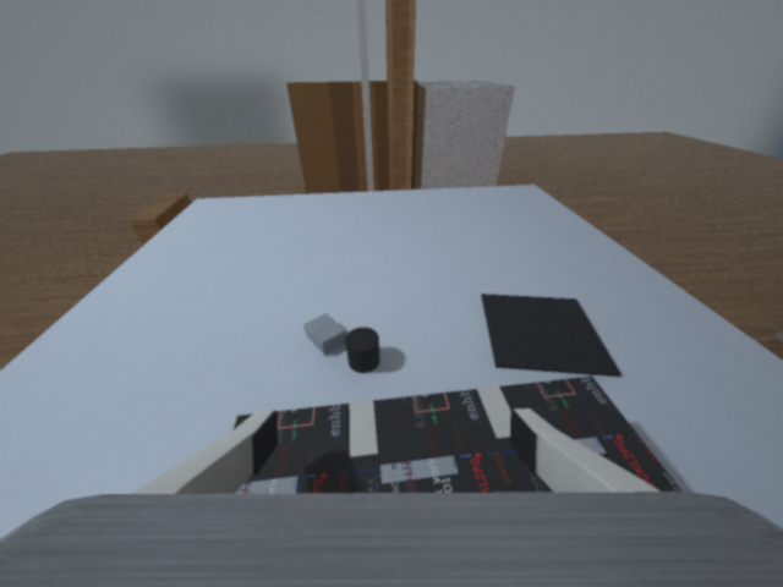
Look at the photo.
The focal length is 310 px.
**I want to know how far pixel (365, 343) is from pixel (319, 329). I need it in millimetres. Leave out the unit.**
56

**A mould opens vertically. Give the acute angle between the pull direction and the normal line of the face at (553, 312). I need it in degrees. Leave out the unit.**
0

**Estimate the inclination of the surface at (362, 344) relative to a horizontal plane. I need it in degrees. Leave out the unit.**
1

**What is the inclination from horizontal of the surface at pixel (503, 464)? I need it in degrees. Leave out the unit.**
0

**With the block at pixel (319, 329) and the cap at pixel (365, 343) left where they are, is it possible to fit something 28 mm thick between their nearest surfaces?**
no

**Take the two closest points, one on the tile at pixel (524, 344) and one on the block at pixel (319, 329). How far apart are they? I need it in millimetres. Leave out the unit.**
140

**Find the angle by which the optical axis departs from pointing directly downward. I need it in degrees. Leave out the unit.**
53

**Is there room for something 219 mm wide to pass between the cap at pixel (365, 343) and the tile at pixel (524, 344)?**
no

